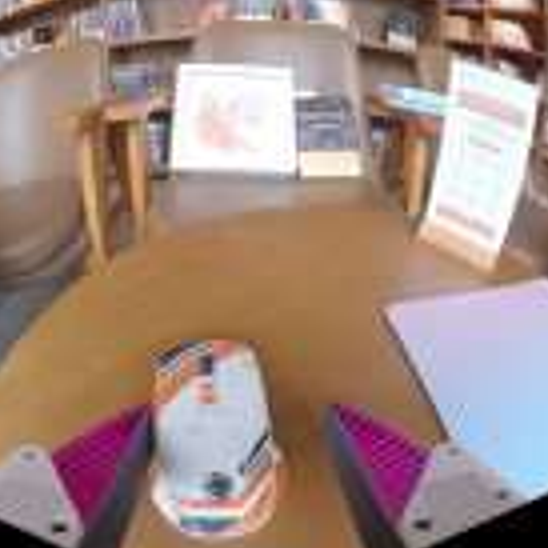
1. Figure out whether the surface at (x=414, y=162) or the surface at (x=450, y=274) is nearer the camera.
the surface at (x=450, y=274)
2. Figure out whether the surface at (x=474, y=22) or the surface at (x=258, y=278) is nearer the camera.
the surface at (x=258, y=278)
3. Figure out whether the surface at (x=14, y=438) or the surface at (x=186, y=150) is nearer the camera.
the surface at (x=14, y=438)
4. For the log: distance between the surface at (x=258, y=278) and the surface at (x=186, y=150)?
555 mm
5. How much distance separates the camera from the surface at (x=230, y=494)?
118 mm
